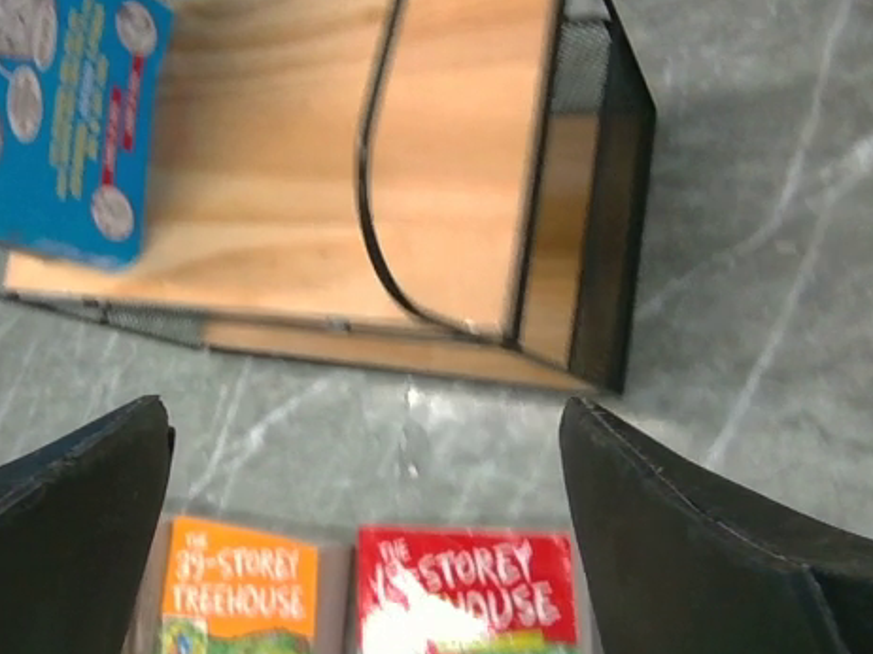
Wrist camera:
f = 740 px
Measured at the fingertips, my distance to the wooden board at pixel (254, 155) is 198 mm.
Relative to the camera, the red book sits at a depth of 384 mm.
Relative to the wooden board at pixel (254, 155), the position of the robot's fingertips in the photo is lower.
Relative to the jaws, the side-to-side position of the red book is 47 mm to the right.
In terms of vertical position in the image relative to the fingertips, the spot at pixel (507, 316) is further up.
